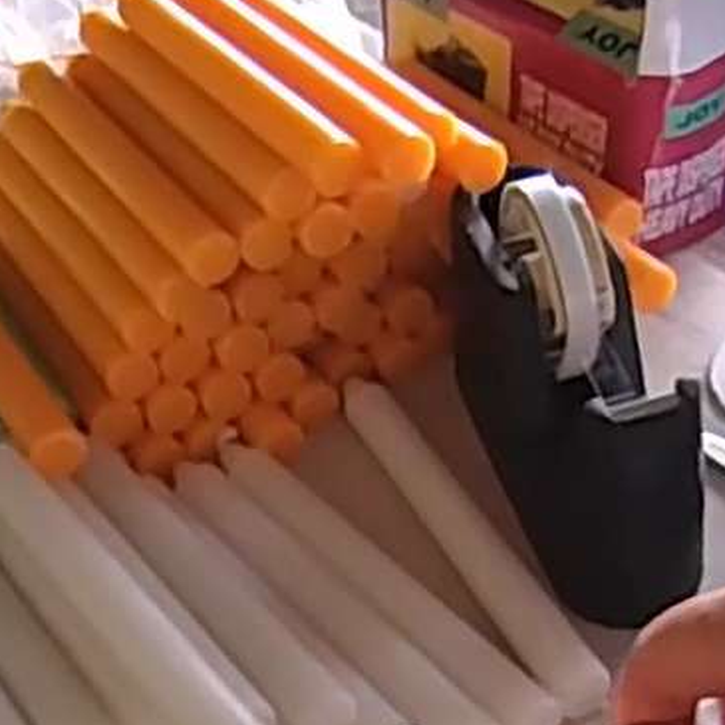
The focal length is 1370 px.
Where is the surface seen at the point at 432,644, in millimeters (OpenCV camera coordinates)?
(26, 104, 507)

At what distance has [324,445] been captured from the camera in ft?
2.055

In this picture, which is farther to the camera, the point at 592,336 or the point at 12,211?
the point at 12,211

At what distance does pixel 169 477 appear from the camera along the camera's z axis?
60.5 centimetres

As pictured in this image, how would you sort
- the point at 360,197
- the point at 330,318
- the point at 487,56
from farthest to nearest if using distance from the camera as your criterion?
the point at 487,56
the point at 330,318
the point at 360,197

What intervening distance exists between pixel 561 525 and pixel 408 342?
15.4cm

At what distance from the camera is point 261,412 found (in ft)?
2.030

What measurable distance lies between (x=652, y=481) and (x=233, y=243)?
192mm

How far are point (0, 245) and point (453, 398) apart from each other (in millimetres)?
239

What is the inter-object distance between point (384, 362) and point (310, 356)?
0.036 metres

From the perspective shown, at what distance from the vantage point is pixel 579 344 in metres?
0.517

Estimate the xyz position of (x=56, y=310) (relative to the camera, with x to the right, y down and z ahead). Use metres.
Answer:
(-0.141, -0.024, 0.638)

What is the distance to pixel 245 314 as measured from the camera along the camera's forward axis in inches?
23.74

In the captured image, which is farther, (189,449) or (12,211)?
(12,211)

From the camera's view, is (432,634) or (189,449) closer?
(432,634)

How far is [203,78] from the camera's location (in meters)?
0.595

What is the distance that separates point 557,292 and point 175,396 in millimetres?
186

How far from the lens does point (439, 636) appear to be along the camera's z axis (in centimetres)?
50.9

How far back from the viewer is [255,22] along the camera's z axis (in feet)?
2.010

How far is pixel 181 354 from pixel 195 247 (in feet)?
0.216

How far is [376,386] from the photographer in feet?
2.089

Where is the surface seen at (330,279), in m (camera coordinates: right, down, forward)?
(-0.014, -0.038, 0.622)

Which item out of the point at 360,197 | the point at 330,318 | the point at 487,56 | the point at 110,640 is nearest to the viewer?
the point at 110,640
